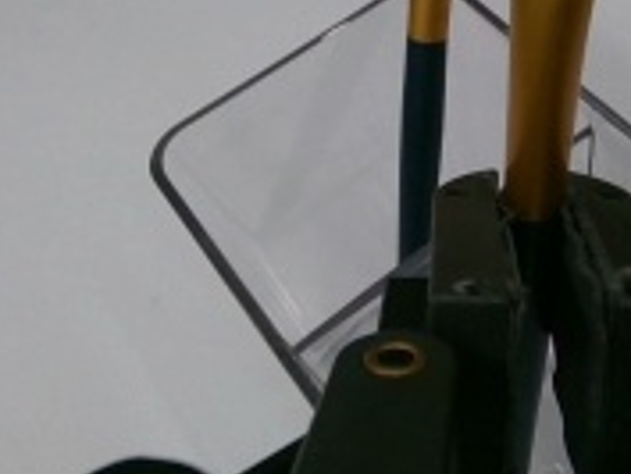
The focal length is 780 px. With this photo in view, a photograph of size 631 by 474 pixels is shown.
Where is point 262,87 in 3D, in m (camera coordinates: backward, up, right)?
(-0.135, 0.026, -0.009)

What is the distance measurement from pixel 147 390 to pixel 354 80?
116mm

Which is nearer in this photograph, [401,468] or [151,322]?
[401,468]

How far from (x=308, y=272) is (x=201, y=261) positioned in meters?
0.051

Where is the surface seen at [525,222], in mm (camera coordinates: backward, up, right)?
(-95, 2, 27)

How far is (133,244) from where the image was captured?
0.819 ft

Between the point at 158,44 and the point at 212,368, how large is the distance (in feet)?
0.428

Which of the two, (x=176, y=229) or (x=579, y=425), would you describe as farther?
(x=176, y=229)

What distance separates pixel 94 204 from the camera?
0.859 feet

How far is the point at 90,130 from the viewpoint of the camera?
27.9cm

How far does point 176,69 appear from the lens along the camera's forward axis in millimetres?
283

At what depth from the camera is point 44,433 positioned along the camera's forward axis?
0.227 m

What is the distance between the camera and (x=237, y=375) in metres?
0.219

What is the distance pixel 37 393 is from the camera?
23.3 centimetres

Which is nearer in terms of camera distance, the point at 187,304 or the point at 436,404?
the point at 436,404

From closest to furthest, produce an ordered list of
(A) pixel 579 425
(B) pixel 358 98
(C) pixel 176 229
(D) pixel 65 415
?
(A) pixel 579 425 → (B) pixel 358 98 → (D) pixel 65 415 → (C) pixel 176 229

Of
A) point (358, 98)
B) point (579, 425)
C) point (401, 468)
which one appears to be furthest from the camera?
point (358, 98)

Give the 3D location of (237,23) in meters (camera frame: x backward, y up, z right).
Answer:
(-0.287, 0.079, -0.028)

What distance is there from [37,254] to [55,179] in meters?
0.028

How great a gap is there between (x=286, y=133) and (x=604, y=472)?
92mm

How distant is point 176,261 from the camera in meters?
0.243

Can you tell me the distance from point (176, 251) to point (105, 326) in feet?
0.094

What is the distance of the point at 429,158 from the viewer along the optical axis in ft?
0.477
